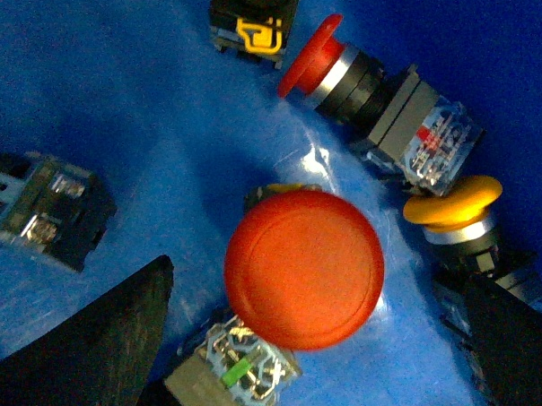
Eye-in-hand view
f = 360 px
Does the hand's line of travel pass the black switch block @ column 251, row 17 at a distance of 0.04m or less? Nope.
State whether the yellow button @ column 453, row 201 appears left or right of the gripper. Right.
What is the remaining forward travel for the fingers to reach the black switch block @ column 251, row 17 (metres)? 0.055m.
How far across, left or right, is the red button @ column 304, row 267 from the jaws (metres)? 0.005m left.
